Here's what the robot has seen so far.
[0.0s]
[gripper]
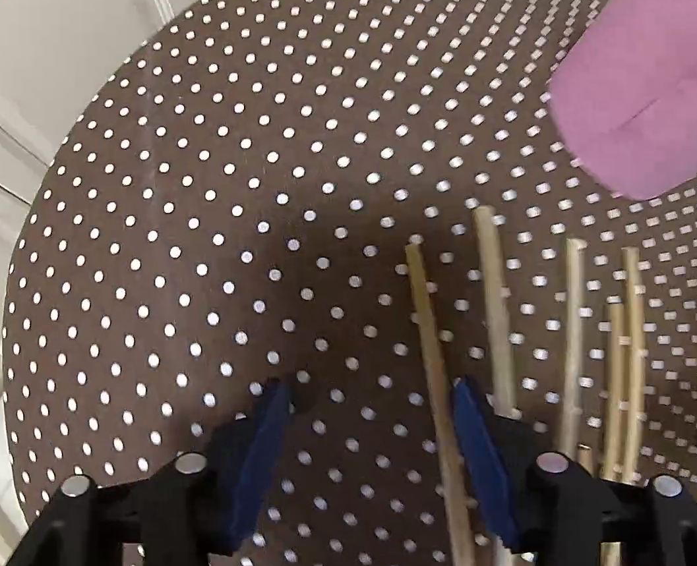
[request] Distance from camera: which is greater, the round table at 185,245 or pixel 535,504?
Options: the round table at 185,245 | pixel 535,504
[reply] the round table at 185,245
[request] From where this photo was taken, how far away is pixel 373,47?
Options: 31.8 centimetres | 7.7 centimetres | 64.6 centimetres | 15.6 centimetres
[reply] 15.6 centimetres
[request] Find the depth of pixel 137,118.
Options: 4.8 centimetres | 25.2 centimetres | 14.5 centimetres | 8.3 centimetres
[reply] 14.5 centimetres
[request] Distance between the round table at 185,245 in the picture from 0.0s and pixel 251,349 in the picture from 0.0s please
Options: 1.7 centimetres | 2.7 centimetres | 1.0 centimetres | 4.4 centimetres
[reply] 4.4 centimetres
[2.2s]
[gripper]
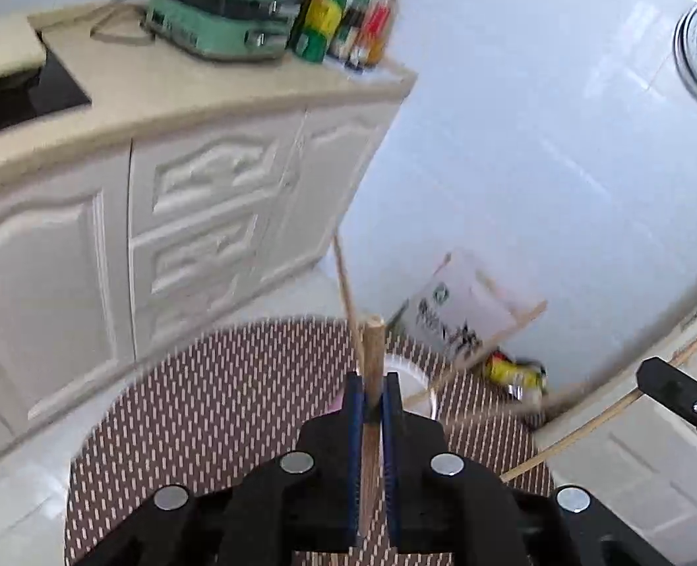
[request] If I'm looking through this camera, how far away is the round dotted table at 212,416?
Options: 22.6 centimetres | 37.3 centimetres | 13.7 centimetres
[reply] 37.3 centimetres
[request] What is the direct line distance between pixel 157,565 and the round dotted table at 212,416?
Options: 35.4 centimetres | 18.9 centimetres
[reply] 35.4 centimetres
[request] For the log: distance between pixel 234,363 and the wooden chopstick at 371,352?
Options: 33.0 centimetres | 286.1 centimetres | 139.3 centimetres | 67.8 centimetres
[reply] 33.0 centimetres
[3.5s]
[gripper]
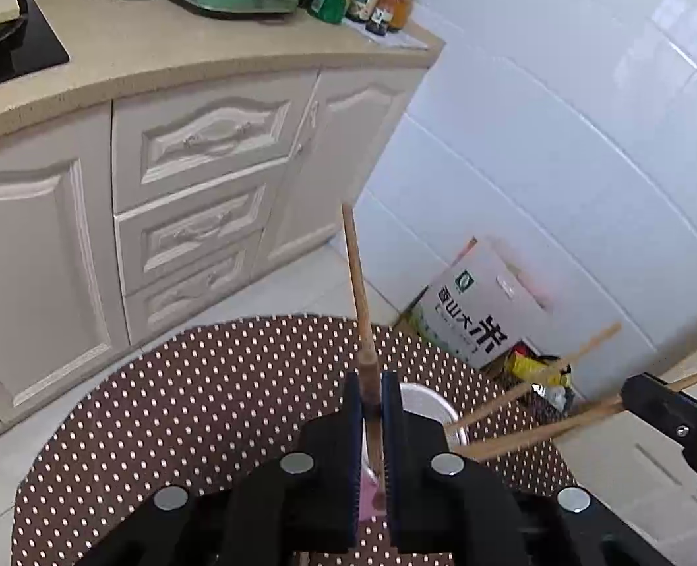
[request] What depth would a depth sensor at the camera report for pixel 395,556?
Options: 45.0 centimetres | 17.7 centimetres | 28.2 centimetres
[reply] 28.2 centimetres
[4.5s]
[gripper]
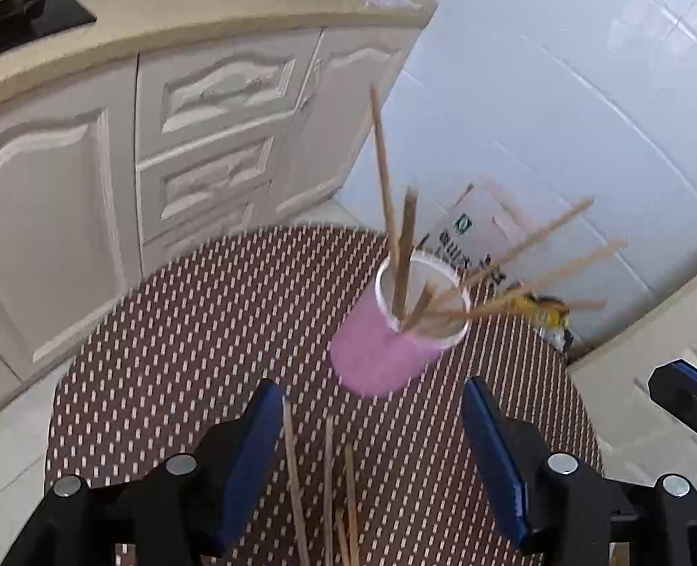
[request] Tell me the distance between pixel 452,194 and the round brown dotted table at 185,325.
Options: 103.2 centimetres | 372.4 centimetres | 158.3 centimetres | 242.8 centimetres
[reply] 103.2 centimetres
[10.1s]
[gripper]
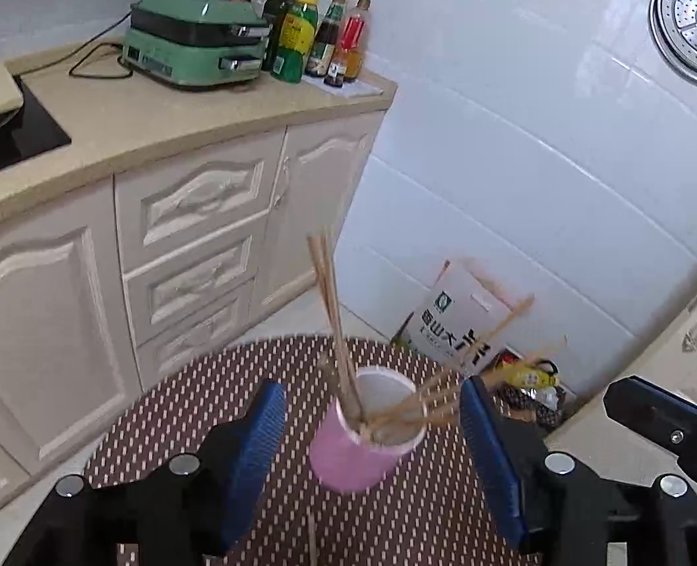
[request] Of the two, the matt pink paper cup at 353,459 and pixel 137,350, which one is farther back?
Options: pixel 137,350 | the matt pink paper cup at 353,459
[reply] pixel 137,350
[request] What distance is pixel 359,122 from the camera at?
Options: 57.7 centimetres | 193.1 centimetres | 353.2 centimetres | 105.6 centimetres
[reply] 105.6 centimetres
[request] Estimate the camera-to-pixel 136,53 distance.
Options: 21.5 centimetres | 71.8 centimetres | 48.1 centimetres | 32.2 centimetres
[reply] 71.8 centimetres
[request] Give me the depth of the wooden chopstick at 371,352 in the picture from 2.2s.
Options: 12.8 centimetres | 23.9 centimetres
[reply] 12.8 centimetres
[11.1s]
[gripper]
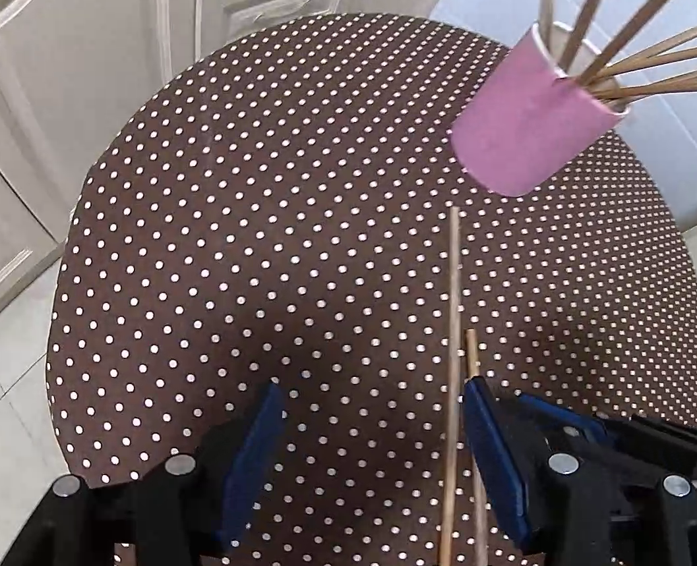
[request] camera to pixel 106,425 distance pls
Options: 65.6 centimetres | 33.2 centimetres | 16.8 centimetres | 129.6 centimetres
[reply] 16.8 centimetres
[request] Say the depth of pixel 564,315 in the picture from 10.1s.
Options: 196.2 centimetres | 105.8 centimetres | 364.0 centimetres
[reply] 105.8 centimetres
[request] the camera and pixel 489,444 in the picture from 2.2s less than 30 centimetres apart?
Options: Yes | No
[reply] No
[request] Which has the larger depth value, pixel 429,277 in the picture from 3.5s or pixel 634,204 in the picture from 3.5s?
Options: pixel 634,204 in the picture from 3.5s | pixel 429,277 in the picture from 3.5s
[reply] pixel 429,277 in the picture from 3.5s
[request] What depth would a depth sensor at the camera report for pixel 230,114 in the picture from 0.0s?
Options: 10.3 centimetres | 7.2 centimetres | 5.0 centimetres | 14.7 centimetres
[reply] 14.7 centimetres
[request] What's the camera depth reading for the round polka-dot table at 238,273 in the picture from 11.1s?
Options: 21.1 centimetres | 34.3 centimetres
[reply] 21.1 centimetres
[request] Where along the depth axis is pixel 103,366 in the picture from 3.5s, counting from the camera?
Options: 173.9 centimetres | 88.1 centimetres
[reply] 88.1 centimetres
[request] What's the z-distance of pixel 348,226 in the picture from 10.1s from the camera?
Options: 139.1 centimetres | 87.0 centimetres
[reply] 139.1 centimetres
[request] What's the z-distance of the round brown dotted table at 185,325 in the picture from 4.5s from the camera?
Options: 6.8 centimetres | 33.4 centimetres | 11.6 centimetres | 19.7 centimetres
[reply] 33.4 centimetres
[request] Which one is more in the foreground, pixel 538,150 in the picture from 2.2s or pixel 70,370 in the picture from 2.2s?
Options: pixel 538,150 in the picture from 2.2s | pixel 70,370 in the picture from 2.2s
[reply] pixel 70,370 in the picture from 2.2s
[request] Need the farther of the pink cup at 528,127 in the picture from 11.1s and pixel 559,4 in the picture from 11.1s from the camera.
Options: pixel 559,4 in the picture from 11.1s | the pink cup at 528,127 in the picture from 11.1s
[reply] pixel 559,4 in the picture from 11.1s
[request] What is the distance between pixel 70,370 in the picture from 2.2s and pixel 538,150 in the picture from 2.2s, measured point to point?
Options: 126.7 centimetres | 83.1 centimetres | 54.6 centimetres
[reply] 126.7 centimetres
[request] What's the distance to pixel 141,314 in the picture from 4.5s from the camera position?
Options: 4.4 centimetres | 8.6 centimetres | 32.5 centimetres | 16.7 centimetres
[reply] 32.5 centimetres
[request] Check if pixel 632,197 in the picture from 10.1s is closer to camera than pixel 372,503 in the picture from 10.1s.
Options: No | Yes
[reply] No
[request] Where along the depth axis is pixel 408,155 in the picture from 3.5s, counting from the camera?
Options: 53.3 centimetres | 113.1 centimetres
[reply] 113.1 centimetres
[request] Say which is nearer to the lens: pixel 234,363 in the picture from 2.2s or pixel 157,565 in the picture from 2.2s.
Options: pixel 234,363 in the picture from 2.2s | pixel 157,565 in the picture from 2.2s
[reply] pixel 157,565 in the picture from 2.2s
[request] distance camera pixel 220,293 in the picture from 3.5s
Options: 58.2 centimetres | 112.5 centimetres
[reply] 112.5 centimetres
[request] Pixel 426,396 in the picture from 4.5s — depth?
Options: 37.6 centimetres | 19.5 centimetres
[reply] 37.6 centimetres
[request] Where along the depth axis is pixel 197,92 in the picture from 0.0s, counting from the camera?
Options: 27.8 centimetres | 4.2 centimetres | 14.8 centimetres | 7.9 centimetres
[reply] 14.8 centimetres
